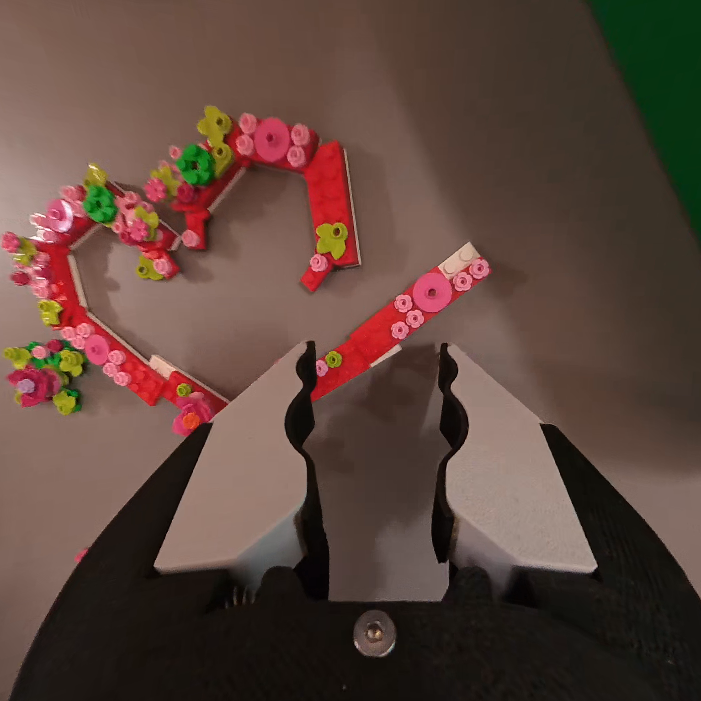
<question>Between the point at (547, 551) and the point at (387, 406), what's the distance, in mm? Format: JSON</question>
<answer>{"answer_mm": 116}</answer>
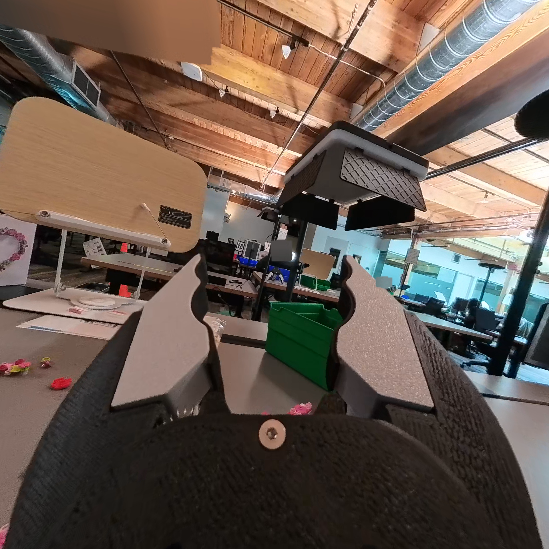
<question>Between the point at (445, 109) and the point at (375, 29), what's the distance, in mm? Format: JSON</question>
<answer>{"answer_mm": 973}</answer>
